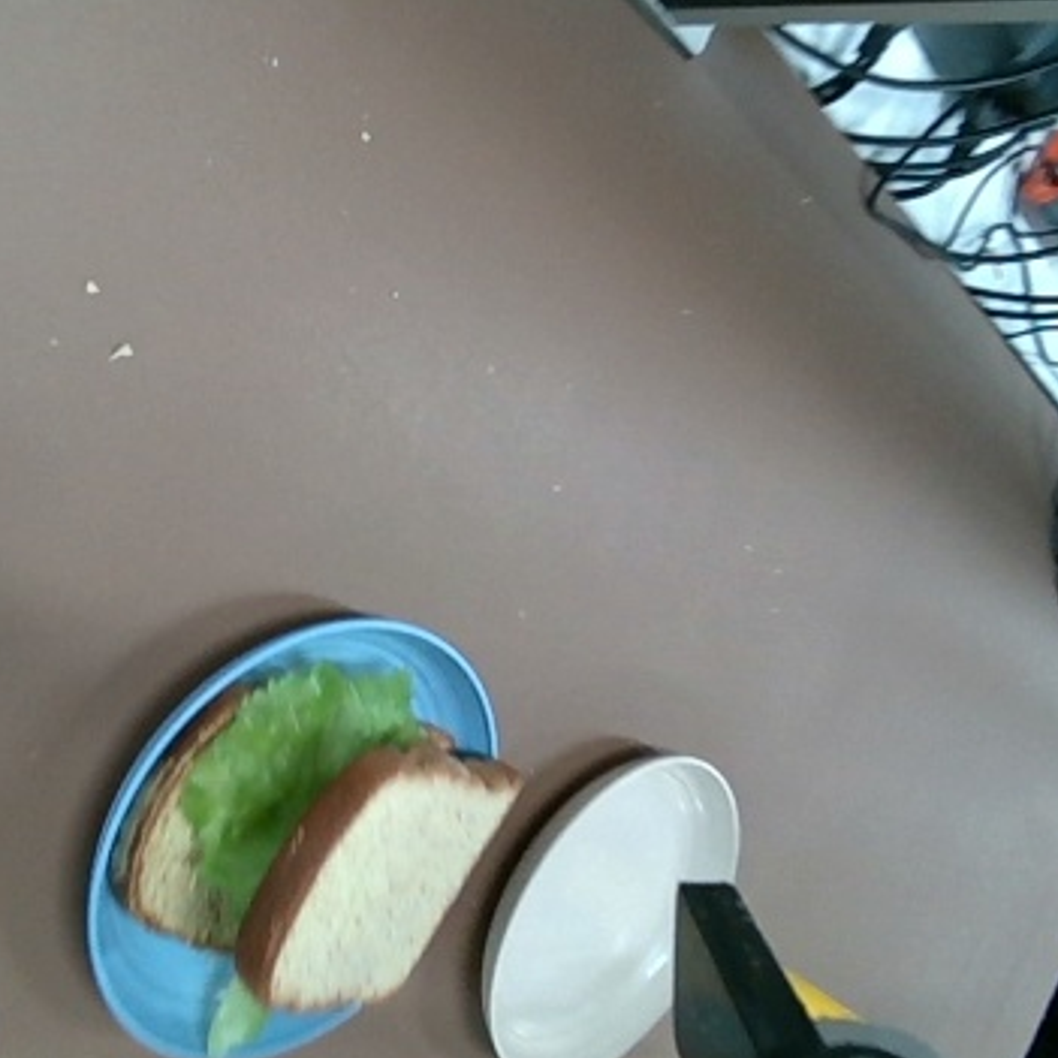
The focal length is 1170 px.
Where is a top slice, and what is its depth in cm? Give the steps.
Pixel: (375, 875)
Endpoints: (287, 1009), (448, 743)
Apparent size = sqrt((448 - 287)**2 + (1009 - 743)**2) = 311 px
Real size ~ 11.9 cm
Depth = focal length * real size / apparent size = 1170 * 11.9 / 311 = 44.8 cm
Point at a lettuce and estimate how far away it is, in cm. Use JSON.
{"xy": [278, 761], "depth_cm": 46.2}
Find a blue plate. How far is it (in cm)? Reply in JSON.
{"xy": [131, 954], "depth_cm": 46.4}
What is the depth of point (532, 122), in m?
0.49
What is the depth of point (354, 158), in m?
0.44
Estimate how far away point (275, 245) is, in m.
0.43
